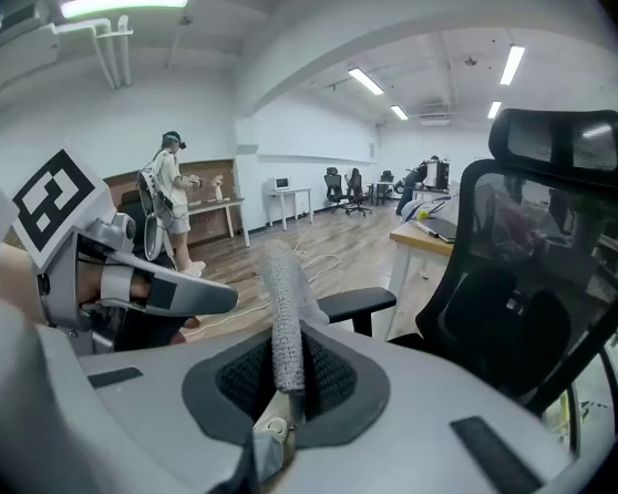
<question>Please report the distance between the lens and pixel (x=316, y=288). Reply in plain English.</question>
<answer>About 151 centimeters from the camera.</answer>
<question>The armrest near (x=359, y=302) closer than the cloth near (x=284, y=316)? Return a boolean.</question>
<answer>False</answer>
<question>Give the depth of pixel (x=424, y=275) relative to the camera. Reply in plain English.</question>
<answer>About 154 centimeters.</answer>
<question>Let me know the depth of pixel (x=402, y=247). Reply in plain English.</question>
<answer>56 centimeters, roughly.</answer>
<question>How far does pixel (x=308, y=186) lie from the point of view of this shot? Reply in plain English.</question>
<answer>Depth: 387 centimeters.</answer>
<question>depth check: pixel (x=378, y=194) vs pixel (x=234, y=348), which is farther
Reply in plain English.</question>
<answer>Pixel (x=378, y=194) is deeper.</answer>
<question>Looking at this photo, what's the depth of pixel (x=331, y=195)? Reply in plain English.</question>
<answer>425 centimeters.</answer>
